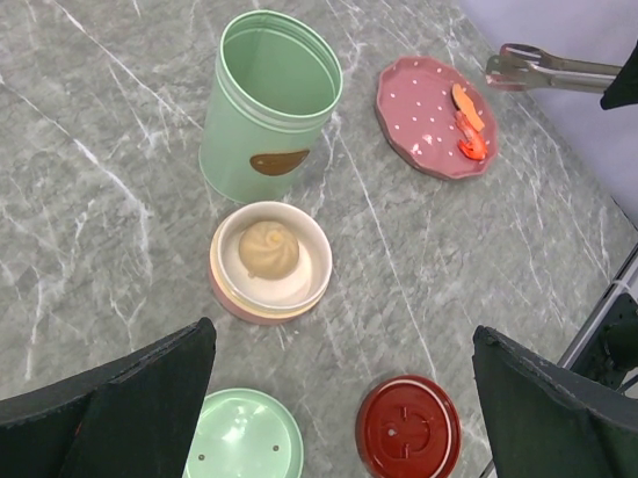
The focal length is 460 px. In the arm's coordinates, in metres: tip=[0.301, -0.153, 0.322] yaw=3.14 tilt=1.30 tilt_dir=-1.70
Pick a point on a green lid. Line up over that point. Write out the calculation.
Green lid: pixel (244, 463)
Spot straight below the gripper: (223, 416)
Error right in the picture: about 0.023 m
Error up in the picture: about -0.039 m
Picture right, in the arm's axes = (cos(yaw), sin(yaw)) = (cos(3.14), sin(3.14)) = (-1.000, 0.002)
Picture up, in the arm's axes = (-sin(yaw), cos(yaw)) = (-0.002, -1.000)
Move = error right * picture right + error up * picture up = 0.023 * (-1.000, 0.002) + (-0.039) * (-0.002, -1.000) = (-0.023, 0.039) m
Goal = tip + move = (0.301, -0.153) + (-0.023, 0.039) = (0.278, -0.114) m
Length of the move = sqrt((-0.023)^2 + 0.039^2) = 0.045 m
Lined up before the move (within 0.02 m)? 0.045 >= 0.02, so no
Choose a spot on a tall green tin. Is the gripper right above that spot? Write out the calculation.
Tall green tin: pixel (277, 81)
Spot straight below the gripper: (223, 416)
Error right in the picture: about 0.003 m
Error up in the picture: about 0.312 m
Picture right, in the arm's axes = (cos(yaw), sin(yaw)) = (cos(3.14), sin(3.14)) = (-1.000, 0.002)
Picture up, in the arm's axes = (-sin(yaw), cos(yaw)) = (-0.002, -1.000)
Move = error right * picture right + error up * picture up = 0.003 * (-1.000, 0.002) + 0.312 * (-0.002, -1.000) = (-0.004, -0.312) m
Goal = tip + move = (0.301, -0.153) + (-0.004, -0.312) = (0.297, -0.465) m
Length of the move = sqrt((-0.004)^2 + (-0.312)^2) = 0.312 m
Lined up (within 0.02 m)? 0.312 >= 0.02, so no
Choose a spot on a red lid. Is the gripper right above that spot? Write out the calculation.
Red lid: pixel (406, 418)
Spot straight below the gripper: (223, 416)
Error right in the picture: about 0.189 m
Error up in the picture: about 0.008 m
Picture right, in the arm's axes = (cos(yaw), sin(yaw)) = (cos(3.14), sin(3.14)) = (-1.000, 0.002)
Picture up, in the arm's axes = (-sin(yaw), cos(yaw)) = (-0.002, -1.000)
Move = error right * picture right + error up * picture up = 0.189 * (-1.000, 0.002) + 0.008 * (-0.002, -1.000) = (-0.189, -0.008) m
Goal = tip + move = (0.301, -0.153) + (-0.189, -0.008) = (0.112, -0.161) m
Length of the move = sqrt((-0.189)^2 + (-0.008)^2) = 0.189 m
Lined up (within 0.02 m)? 0.189 >= 0.02, so no
